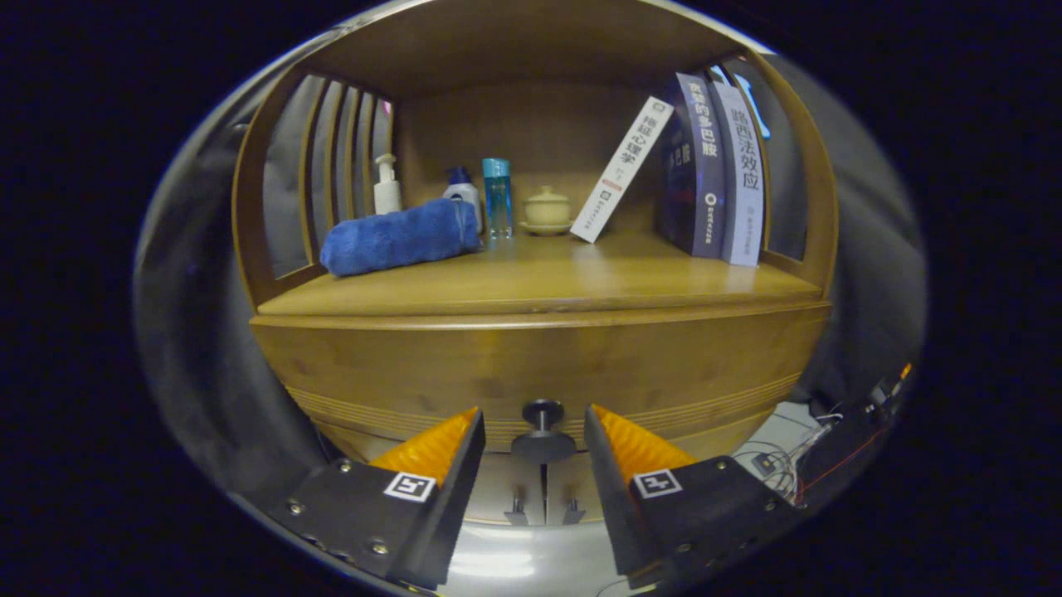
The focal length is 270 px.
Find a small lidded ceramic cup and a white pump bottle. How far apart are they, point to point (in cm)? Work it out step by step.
Small lidded ceramic cup: pixel (548, 209), depth ≈ 36.3 cm
White pump bottle: pixel (387, 186), depth ≈ 34.0 cm
Offset across the image ≈ 26.2 cm
Depth offset = 36.3 - 34.0 = 2.3 cm
Total distance = √(offset across the image² + depth offset²) = √(26.2² + 2.3²) = 26.3 cm
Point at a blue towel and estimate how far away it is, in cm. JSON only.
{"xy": [398, 236], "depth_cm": 23.2}
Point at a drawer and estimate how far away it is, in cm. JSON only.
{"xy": [540, 377], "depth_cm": 16.0}
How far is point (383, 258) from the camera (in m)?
0.23
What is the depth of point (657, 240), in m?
0.35
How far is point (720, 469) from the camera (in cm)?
6.0
